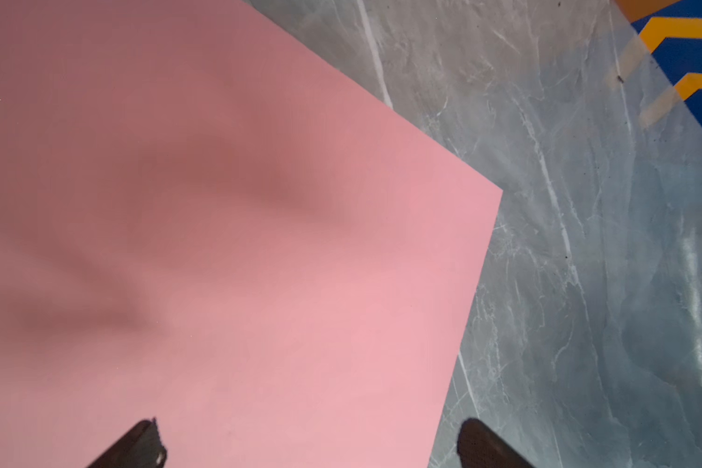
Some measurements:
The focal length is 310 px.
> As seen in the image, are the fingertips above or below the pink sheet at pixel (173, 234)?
below
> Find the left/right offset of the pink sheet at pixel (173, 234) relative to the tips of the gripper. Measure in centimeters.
left by 5.5 centimeters
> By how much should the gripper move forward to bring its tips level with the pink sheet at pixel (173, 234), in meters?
approximately 0.054 meters
